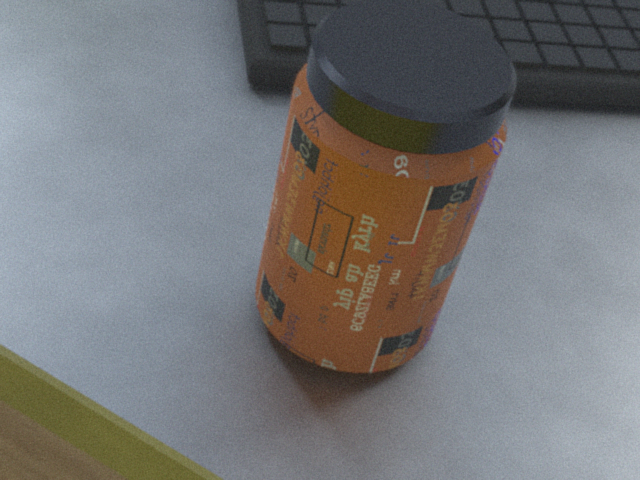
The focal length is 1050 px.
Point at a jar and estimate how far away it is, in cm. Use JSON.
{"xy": [380, 180], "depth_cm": 29.7}
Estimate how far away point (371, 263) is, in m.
0.319
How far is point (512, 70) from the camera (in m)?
0.308
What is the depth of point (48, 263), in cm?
37.5
